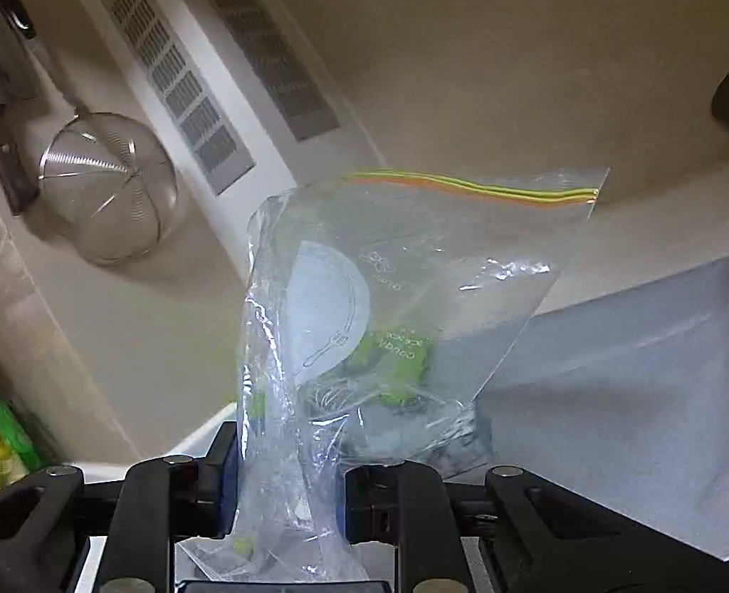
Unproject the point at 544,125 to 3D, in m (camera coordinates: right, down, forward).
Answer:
(0.186, -0.172, 0.502)

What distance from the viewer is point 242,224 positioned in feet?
1.909

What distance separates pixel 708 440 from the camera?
21.8 centimetres

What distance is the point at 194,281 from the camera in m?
0.574

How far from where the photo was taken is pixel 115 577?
55mm

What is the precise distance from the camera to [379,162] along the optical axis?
0.620m

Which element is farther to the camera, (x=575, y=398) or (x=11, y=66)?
(x=11, y=66)

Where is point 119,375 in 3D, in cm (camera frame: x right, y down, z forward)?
(-24.1, 7.9, 48.7)

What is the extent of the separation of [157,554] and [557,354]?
370 mm

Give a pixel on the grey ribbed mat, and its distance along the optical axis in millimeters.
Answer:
(647, 406), 276 millimeters

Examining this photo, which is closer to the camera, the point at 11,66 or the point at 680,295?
the point at 680,295

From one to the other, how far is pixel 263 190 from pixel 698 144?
0.446 m

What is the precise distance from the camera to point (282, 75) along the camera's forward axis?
551 millimetres

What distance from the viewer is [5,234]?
1.442 ft

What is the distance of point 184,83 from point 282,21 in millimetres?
148

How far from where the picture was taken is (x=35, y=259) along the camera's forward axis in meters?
0.450

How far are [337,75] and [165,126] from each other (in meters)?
0.213

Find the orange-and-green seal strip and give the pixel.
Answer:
(480, 188)

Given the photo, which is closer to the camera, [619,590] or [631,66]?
[619,590]
